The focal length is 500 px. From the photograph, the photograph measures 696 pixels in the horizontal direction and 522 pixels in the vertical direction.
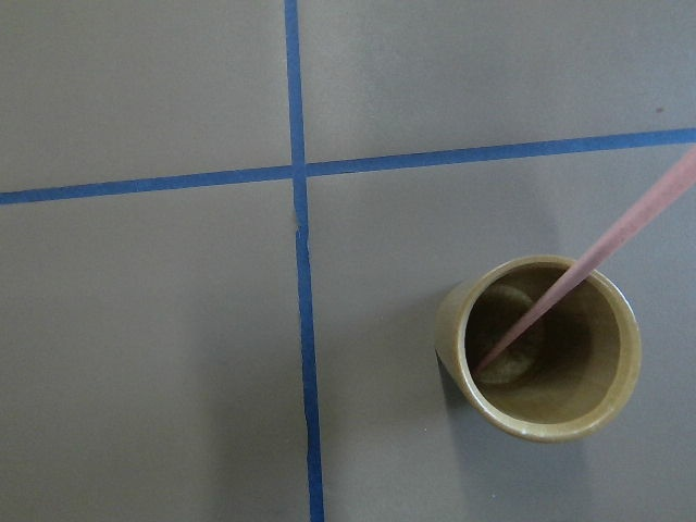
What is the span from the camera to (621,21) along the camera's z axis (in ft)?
1.205

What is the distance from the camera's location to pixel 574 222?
0.358 metres

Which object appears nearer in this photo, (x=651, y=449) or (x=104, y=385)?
(x=651, y=449)

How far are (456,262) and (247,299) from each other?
156 mm

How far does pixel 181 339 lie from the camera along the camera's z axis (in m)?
0.376

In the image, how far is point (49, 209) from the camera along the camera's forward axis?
0.394 m

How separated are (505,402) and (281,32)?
0.312 metres

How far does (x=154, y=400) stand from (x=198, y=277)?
0.096 m

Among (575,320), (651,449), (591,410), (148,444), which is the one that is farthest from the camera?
(148,444)

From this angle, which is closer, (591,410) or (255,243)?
(591,410)

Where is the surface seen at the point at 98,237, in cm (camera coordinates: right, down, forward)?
(-19.4, -1.7, 38.8)

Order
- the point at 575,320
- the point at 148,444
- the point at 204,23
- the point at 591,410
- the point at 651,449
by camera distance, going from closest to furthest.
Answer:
the point at 591,410 < the point at 575,320 < the point at 651,449 < the point at 148,444 < the point at 204,23

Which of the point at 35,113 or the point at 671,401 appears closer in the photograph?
the point at 671,401

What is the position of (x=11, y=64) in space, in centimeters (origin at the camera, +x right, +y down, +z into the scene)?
(-27.6, -15.9, 40.8)

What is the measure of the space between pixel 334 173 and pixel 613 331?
0.717 ft

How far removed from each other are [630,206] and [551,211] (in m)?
0.054

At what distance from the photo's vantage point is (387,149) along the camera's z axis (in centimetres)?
37.5

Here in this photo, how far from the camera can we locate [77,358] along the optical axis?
0.382 meters

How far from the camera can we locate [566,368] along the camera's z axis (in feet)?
0.951

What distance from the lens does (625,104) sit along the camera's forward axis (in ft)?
1.188

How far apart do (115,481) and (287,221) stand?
23.1 centimetres

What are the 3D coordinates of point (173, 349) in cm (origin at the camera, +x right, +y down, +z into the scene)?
(-13.1, 6.8, 37.6)

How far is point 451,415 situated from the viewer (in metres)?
0.354
